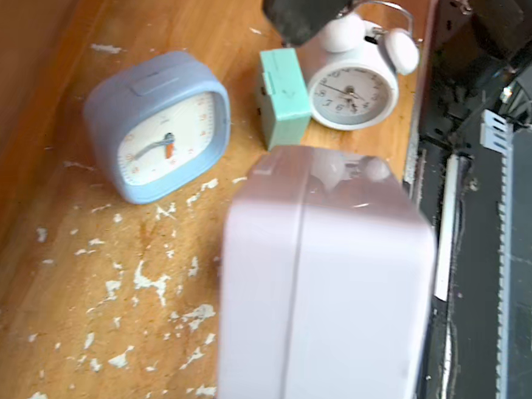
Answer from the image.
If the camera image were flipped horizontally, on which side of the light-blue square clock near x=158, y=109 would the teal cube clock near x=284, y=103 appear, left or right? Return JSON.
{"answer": "left"}
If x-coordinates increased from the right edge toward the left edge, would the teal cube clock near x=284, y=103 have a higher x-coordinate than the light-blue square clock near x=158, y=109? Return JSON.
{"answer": "no"}
